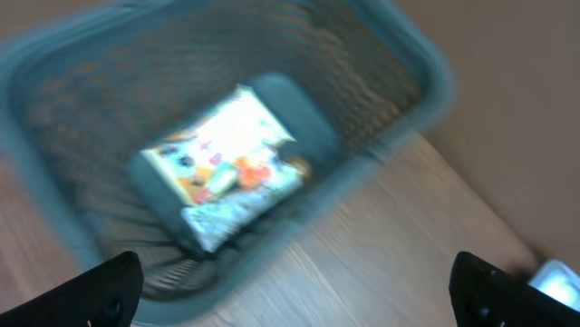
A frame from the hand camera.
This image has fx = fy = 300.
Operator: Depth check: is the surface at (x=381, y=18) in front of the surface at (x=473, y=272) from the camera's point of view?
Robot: nope
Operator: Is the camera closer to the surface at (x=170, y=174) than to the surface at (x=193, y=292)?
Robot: nope
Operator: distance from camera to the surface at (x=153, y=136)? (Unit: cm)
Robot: 49.8 cm or so.
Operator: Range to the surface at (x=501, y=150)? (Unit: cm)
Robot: Approximately 54.4 cm.
